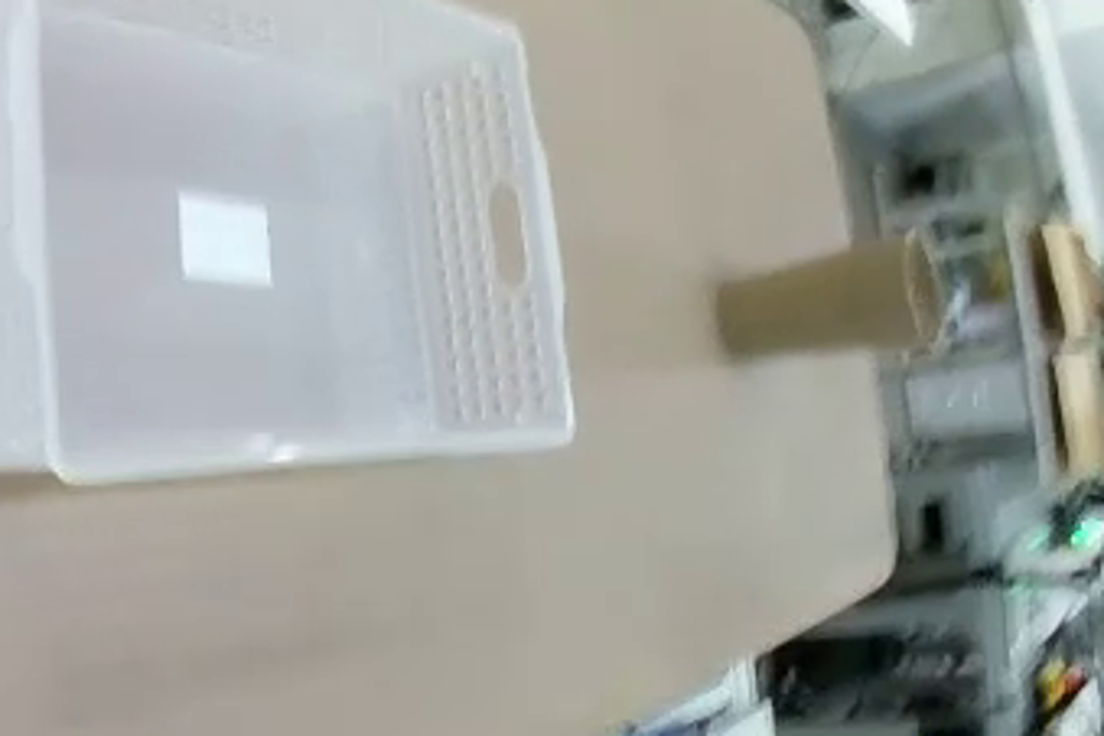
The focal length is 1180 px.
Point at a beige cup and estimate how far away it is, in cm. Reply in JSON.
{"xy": [874, 294], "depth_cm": 78.7}
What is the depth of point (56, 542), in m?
0.42
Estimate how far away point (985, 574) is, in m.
2.45
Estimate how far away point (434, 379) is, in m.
0.59
